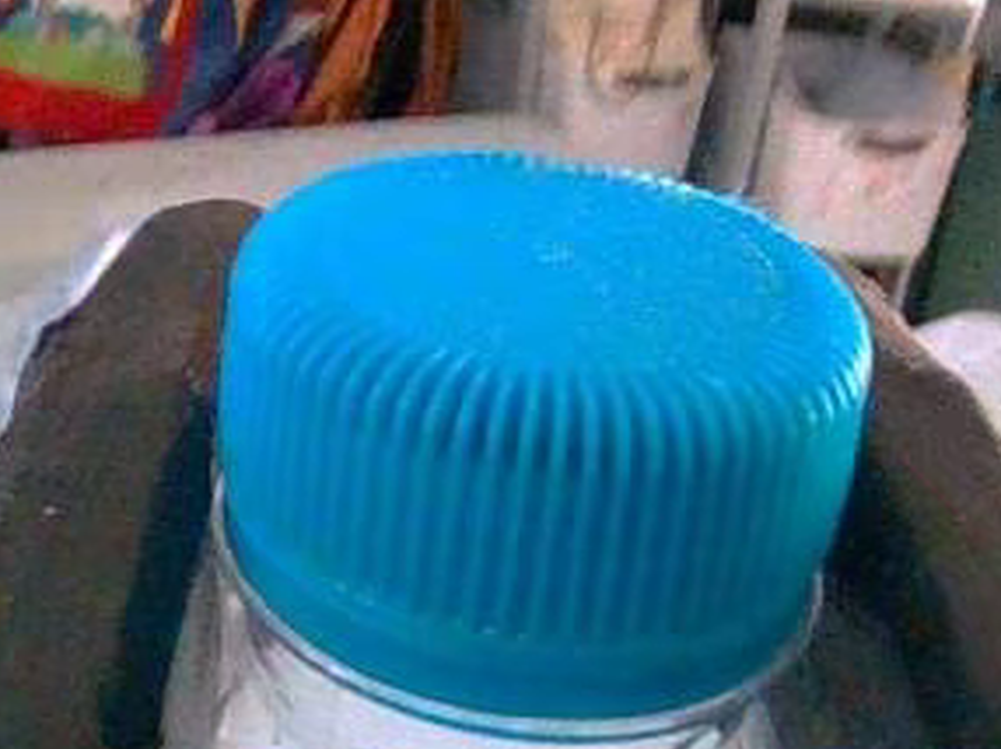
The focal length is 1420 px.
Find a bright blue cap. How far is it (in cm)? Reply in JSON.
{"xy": [540, 407], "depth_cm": 5.8}
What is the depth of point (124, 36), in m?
1.404
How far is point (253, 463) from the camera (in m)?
0.064
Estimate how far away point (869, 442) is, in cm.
7.4
